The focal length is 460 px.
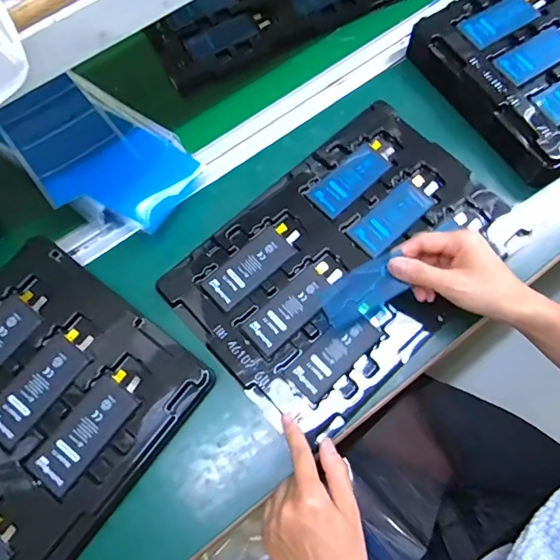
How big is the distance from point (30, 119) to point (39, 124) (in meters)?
0.012

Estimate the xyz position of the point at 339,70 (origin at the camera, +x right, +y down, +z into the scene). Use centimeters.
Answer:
(7.3, -25.8, 56.8)

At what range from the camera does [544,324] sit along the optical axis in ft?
1.284

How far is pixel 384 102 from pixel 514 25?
6.48 inches

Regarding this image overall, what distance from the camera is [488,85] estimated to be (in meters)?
0.489

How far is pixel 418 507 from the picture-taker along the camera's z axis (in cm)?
43.5

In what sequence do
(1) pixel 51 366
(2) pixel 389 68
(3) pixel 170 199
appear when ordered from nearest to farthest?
(1) pixel 51 366
(3) pixel 170 199
(2) pixel 389 68

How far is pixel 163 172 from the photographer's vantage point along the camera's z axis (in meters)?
0.483

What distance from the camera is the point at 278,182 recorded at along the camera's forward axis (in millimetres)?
510

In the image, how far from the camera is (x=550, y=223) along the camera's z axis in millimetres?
832

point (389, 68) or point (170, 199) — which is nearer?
point (170, 199)

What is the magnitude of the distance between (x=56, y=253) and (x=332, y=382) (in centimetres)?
29.8

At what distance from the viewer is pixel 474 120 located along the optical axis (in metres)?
0.518

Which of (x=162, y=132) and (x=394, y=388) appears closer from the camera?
(x=394, y=388)

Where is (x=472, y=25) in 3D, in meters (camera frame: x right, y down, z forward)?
(0.220, -0.290, 0.521)

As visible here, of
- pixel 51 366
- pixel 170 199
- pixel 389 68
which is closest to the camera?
pixel 51 366

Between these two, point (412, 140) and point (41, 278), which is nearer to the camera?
point (41, 278)

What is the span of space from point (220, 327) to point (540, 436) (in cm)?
42.7

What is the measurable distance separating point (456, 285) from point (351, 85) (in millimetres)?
292

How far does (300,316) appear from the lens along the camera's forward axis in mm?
462

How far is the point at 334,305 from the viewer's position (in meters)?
0.465

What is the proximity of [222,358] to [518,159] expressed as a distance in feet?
1.251

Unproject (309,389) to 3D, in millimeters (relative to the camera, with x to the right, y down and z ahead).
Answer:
(28, 105, 437)
